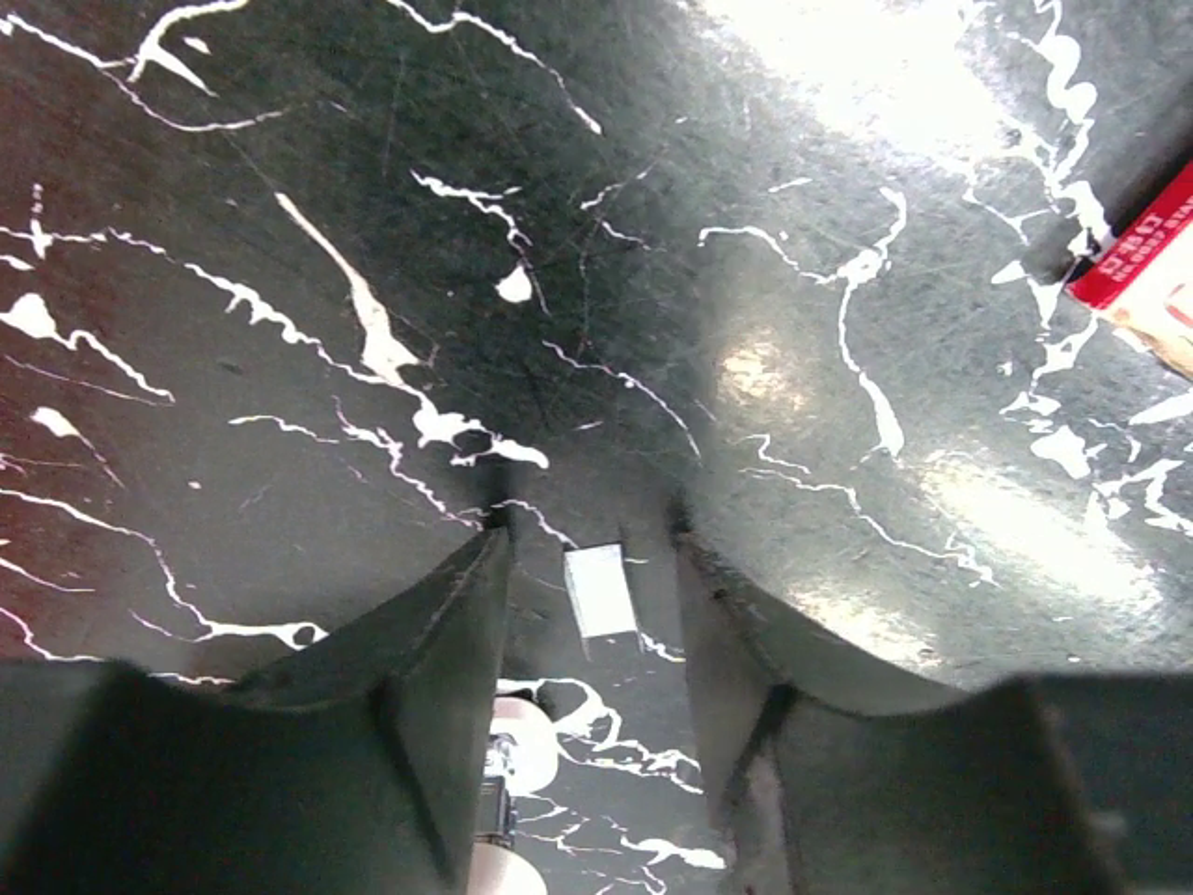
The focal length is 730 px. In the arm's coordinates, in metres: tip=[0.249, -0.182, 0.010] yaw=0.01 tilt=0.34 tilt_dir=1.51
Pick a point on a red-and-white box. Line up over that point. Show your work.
Red-and-white box: at (1141, 284)
Spot straight below the gripper: (589, 541)
Error right in the picture ≈ 0.085 m
Error up in the picture ≈ 0.060 m
Picture right, in the arm's axes = (cos(yaw), sin(yaw)) = (cos(0.01), sin(0.01)) = (1.000, 0.010)
Picture up, in the arm's axes = (-sin(yaw), cos(yaw)) = (-0.010, 1.000)
Move = error right × picture right + error up × picture up = 0.085 × (1.000, 0.010) + 0.060 × (-0.010, 1.000) = (0.084, 0.061) m
New position = tip + move = (0.249, -0.182) + (0.084, 0.061) = (0.333, -0.121) m
Length of the move = √(0.084² + 0.061²) = 0.104 m
Lined up before moving (within 0.02 m)? 0.104 ≥ 0.02, so no
